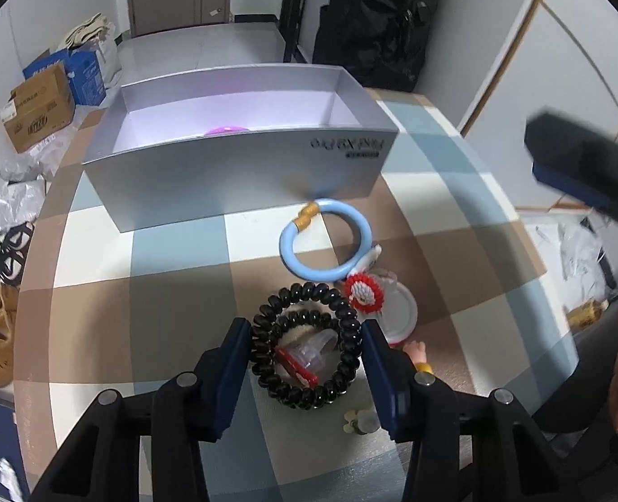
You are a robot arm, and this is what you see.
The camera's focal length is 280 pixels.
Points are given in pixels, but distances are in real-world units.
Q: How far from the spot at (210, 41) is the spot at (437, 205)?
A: about 189.6 cm
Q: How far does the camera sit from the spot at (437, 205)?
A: about 20.8 cm
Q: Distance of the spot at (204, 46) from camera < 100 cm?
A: no
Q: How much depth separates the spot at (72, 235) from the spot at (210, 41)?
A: about 119.5 cm
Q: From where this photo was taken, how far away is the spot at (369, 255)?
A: about 15.3 cm
